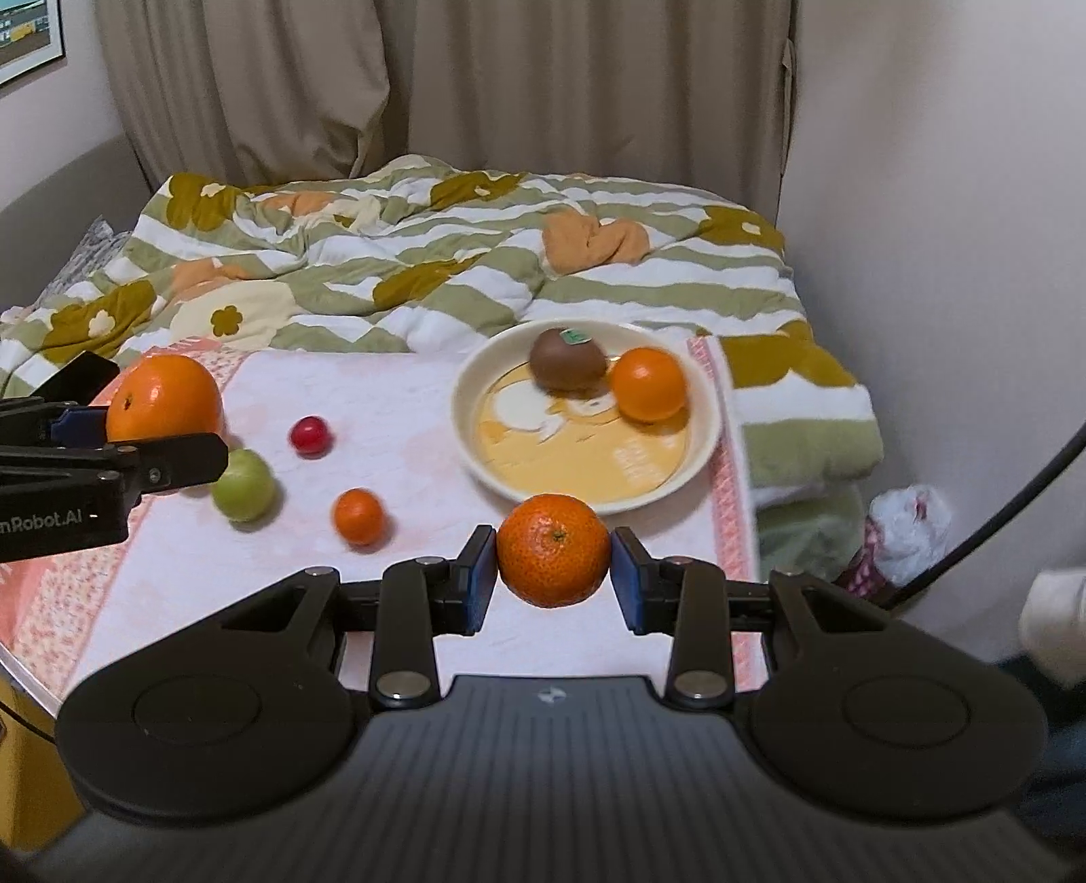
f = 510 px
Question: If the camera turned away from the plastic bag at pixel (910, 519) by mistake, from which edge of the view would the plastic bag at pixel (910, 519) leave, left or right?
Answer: right

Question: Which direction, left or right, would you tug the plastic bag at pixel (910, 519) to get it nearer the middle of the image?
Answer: left

